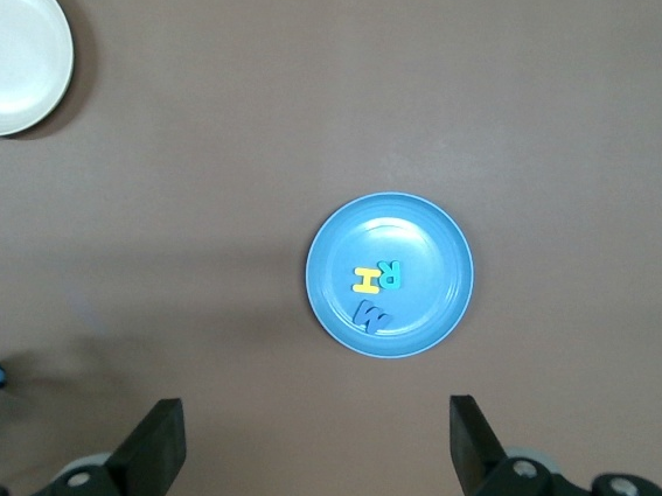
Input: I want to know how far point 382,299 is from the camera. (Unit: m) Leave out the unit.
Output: 0.553
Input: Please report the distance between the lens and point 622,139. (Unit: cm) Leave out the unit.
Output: 53.1
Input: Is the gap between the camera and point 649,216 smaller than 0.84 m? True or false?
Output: True
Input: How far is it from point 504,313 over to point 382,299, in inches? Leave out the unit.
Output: 6.1
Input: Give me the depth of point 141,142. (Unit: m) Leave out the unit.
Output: 0.554
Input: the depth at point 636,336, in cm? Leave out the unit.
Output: 55.1
